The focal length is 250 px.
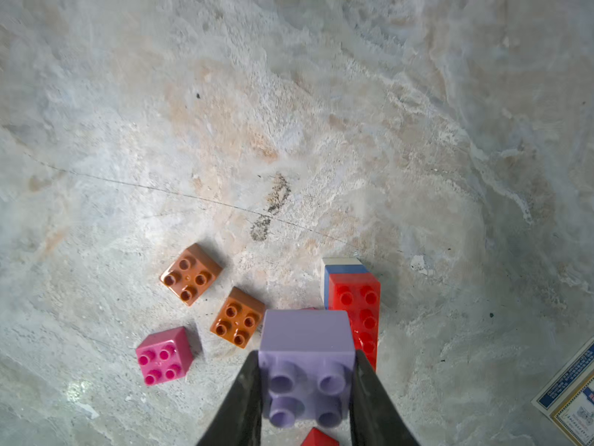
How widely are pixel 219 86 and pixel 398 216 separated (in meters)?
0.18

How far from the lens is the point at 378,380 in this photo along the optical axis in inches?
3.04

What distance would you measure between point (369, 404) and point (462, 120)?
22.3cm

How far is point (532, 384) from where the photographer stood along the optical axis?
0.25 metres

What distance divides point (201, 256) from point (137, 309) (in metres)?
0.08

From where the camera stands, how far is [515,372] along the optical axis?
0.796 ft

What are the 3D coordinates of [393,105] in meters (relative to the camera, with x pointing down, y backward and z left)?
(-0.090, -0.203, -0.079)

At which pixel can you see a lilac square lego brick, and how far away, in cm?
(306,370), 8.8 cm

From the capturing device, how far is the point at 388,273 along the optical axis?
0.732ft

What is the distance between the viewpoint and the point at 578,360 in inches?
9.43

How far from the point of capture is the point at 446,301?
0.23 m

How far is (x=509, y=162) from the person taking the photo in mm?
215

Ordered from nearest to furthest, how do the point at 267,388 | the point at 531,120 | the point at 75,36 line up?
the point at 267,388, the point at 75,36, the point at 531,120

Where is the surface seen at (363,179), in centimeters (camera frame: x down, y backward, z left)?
(-3.4, -21.1, -5.7)

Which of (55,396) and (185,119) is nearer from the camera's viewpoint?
(185,119)

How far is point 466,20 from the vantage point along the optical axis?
0.20 m

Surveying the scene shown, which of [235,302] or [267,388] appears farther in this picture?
[235,302]
